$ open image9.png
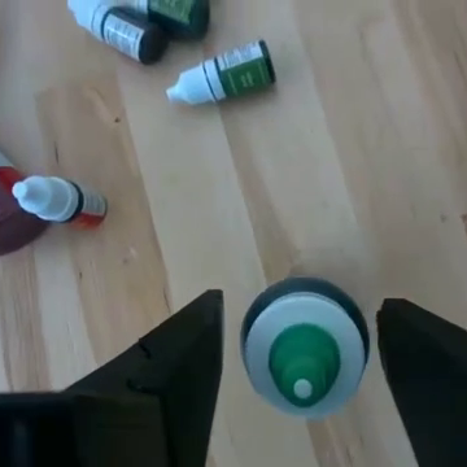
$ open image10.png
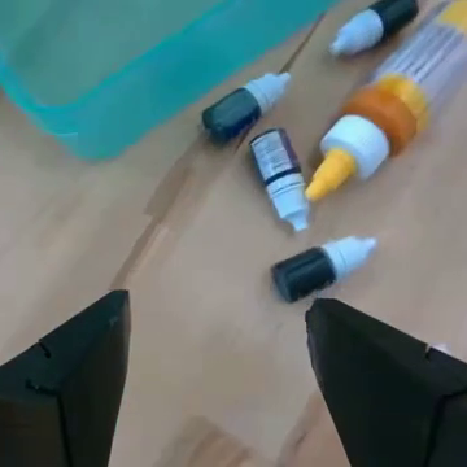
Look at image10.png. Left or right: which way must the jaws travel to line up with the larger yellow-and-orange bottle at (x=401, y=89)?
Right

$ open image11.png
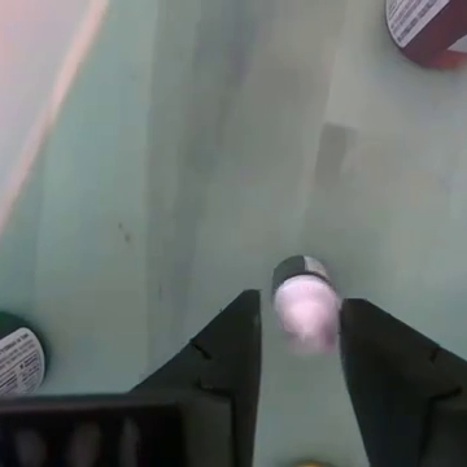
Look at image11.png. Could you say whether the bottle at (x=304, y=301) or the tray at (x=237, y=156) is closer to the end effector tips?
The bottle

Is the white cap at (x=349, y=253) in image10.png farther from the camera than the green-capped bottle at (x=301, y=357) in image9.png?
Yes

